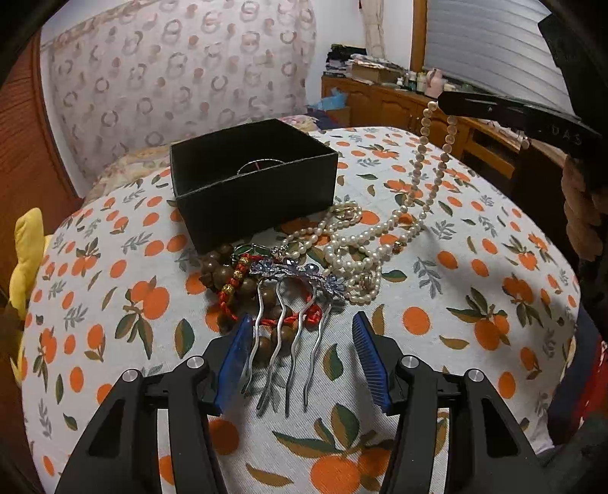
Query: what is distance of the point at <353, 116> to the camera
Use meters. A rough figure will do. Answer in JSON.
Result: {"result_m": 1.65}
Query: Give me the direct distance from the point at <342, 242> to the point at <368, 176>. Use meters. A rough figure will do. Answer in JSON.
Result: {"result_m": 0.12}
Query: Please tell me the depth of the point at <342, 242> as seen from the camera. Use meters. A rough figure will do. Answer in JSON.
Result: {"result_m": 0.19}
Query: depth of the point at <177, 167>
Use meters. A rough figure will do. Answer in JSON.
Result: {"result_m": 0.22}
